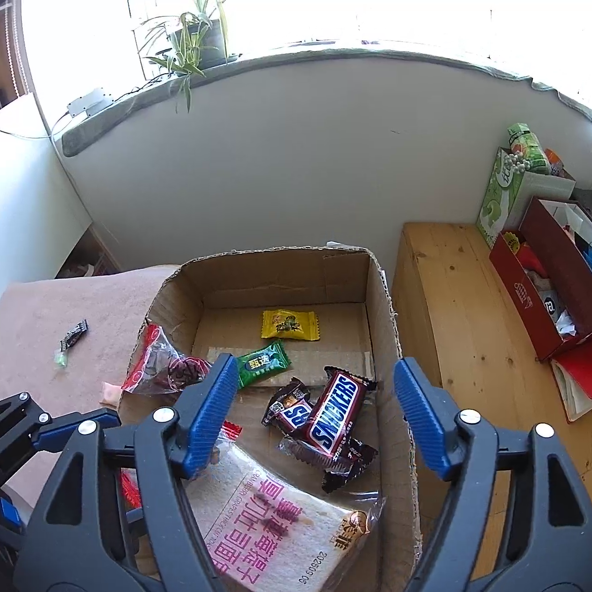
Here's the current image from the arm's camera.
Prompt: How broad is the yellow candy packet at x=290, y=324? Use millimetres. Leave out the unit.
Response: 24

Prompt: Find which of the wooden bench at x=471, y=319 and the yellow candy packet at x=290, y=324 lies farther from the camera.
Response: wooden bench

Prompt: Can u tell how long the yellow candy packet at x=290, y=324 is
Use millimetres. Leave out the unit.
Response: 48

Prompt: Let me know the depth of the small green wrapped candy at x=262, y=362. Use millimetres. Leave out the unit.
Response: 211

